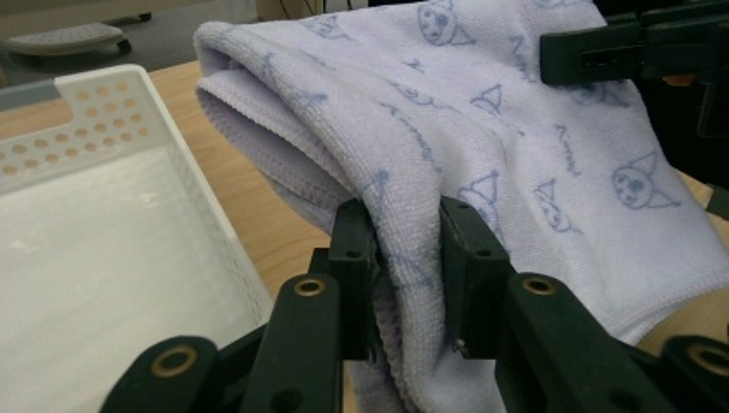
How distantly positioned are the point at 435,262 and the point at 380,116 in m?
0.04

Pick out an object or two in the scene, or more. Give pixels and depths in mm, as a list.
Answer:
- cloth (480,147): 129 mm

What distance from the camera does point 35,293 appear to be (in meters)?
0.26

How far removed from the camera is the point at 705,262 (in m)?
0.17

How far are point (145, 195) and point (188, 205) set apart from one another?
0.04 meters

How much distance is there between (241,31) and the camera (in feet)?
0.36

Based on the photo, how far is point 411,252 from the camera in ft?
0.30

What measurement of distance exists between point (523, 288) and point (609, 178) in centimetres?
13.6

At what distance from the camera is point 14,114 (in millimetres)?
385

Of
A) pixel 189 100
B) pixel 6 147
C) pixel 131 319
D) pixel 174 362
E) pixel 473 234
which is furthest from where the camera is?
pixel 189 100

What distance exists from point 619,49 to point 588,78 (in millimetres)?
16

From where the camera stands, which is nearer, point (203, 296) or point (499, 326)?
point (499, 326)

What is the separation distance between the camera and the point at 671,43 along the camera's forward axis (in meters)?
0.14

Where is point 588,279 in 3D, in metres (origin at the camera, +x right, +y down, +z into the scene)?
(0.083, 0.027, 0.137)

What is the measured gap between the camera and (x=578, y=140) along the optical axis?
0.18m

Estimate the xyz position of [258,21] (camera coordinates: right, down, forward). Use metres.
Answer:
(-0.544, -0.951, 1.905)

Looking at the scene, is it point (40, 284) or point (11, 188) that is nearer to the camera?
point (40, 284)

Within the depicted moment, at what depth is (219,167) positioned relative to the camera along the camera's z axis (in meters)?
0.36
